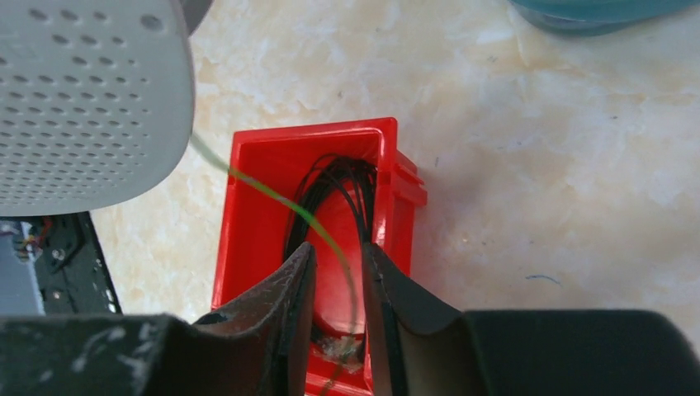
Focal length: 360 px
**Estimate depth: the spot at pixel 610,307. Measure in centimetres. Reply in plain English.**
It's 20.4 cm away.

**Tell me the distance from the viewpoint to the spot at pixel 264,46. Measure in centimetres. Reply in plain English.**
35.8 cm, roughly.

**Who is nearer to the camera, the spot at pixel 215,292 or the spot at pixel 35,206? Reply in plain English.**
That would be the spot at pixel 35,206.

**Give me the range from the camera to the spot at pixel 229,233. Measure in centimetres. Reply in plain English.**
I'd estimate 23.6 cm.

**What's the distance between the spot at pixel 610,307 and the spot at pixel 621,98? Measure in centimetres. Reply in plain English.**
12.6 cm

